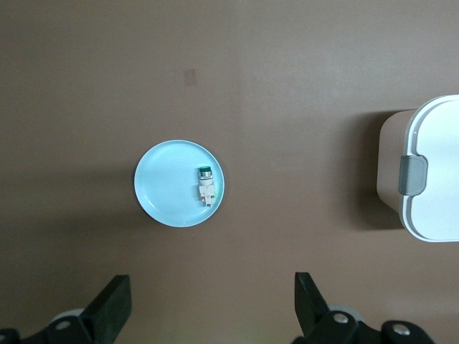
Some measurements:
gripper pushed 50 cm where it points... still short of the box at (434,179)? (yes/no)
No.
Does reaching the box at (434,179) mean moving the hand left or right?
Right.
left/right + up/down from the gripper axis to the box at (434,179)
Right: 32.9 cm, up: 3.1 cm.
